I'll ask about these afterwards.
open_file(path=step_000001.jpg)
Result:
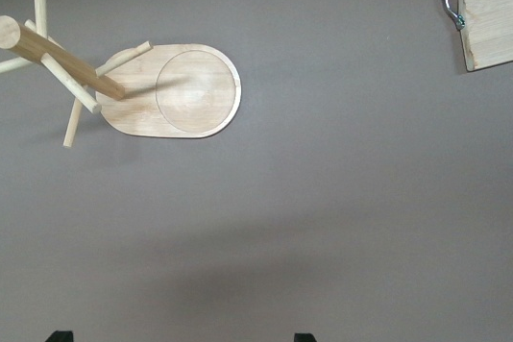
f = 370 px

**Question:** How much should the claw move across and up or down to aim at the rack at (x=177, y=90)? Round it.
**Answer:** Move 4 centimetres left and 19 centimetres up.

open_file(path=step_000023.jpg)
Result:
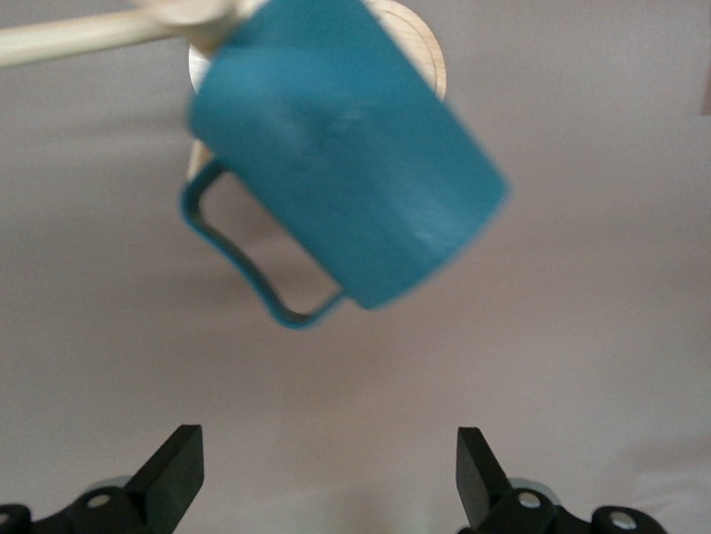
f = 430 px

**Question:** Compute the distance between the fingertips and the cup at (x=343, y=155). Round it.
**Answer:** My estimate: 10 centimetres.

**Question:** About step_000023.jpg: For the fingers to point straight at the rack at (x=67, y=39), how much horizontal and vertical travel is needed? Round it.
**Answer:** The move is 7 centimetres left and 13 centimetres up.

